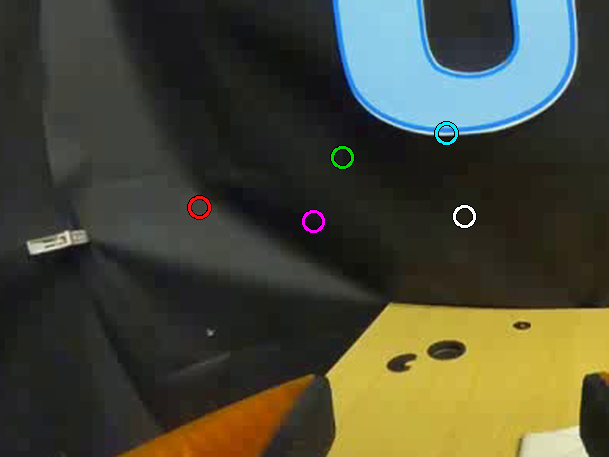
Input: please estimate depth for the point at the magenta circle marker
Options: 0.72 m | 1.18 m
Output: 0.72 m
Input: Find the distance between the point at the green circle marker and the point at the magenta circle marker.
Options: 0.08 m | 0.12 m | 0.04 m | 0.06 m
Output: 0.12 m
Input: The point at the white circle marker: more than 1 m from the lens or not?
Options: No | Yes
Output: No
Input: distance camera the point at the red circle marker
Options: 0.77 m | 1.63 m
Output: 0.77 m
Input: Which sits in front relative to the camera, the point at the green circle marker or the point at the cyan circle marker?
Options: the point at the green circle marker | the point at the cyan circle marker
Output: the point at the cyan circle marker
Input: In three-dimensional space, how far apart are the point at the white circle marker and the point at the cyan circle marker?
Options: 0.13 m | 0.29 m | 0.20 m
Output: 0.13 m
